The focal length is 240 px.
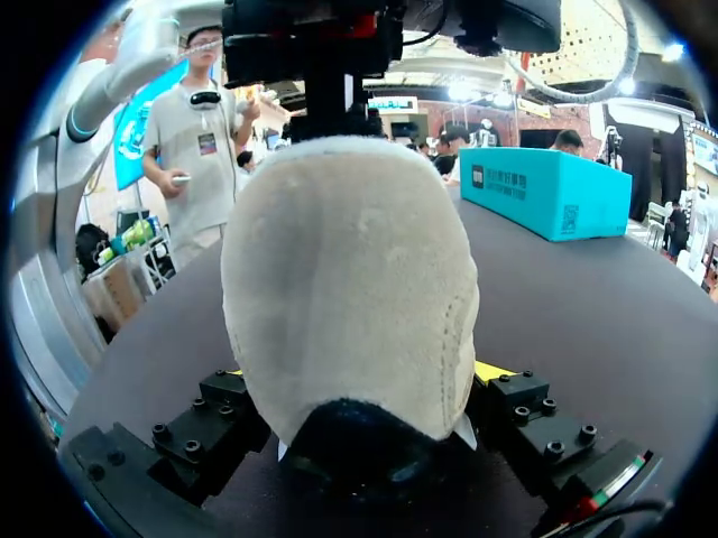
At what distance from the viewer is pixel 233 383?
0.224 ft

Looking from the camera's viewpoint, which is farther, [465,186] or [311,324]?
[465,186]

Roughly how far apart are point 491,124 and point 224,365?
16.898 feet

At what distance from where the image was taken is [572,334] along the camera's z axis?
132 mm

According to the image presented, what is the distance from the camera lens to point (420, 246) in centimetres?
4.8

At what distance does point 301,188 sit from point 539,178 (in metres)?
0.389

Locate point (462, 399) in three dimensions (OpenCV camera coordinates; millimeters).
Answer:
(27, 38, 62)

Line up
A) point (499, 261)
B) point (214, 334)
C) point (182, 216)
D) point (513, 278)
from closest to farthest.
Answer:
point (214, 334) < point (513, 278) < point (499, 261) < point (182, 216)

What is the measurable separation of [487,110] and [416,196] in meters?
6.669

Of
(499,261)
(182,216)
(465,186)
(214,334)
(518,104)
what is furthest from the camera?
(518,104)

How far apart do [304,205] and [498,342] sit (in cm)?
15.5

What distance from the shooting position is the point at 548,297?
0.581 feet

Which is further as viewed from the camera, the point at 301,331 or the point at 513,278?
the point at 513,278

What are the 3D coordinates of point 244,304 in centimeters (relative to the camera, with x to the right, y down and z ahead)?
(-3.1, 0.7, 4.9)

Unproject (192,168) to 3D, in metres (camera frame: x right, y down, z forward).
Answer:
(-0.660, -0.387, 0.597)

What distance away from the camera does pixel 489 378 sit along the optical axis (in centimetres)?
8.1

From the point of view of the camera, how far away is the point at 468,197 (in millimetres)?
550

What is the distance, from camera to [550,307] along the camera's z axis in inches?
6.47

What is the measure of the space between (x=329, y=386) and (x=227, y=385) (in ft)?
0.160

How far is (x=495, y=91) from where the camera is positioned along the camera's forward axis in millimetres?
4000

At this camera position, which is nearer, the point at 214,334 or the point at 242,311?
the point at 242,311

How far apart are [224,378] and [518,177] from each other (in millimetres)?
459

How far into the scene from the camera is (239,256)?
0.153 feet
